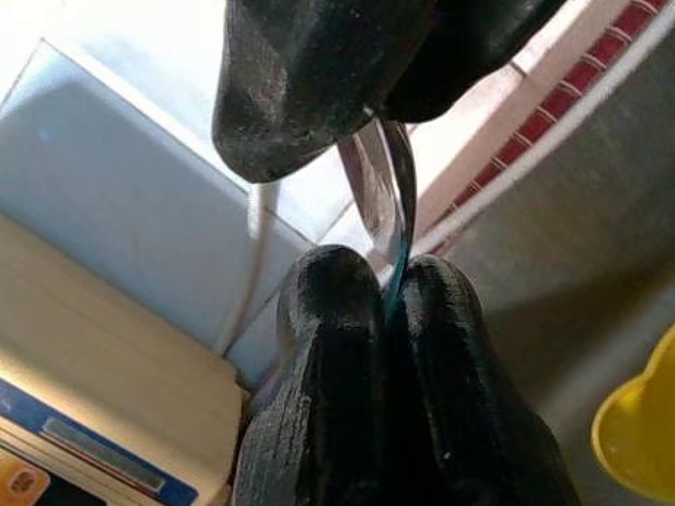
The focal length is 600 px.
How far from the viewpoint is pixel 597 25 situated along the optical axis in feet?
1.171

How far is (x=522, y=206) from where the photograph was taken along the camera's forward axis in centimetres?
33.9

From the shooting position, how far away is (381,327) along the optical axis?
0.256 ft

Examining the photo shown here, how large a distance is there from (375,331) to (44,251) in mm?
397

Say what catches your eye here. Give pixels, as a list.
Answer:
- thin shiny metal utensil (381, 199)

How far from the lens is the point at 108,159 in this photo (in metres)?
0.430

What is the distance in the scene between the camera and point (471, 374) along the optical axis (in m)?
0.067

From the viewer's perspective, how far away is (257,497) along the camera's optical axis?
5.9 cm

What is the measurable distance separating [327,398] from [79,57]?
1.369 feet

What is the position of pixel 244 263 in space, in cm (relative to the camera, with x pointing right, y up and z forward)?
(-7.2, -0.8, 45.0)

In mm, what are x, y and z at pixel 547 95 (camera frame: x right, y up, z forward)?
(128, 96, 355)

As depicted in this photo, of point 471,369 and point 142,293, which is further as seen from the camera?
point 142,293

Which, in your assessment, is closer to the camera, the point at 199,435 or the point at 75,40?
the point at 199,435

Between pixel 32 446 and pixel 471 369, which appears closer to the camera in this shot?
pixel 471 369

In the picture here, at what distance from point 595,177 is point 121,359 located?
299 mm

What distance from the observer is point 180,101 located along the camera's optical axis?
16.46 inches

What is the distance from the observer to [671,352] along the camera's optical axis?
0.254m

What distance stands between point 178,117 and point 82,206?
10.1 cm
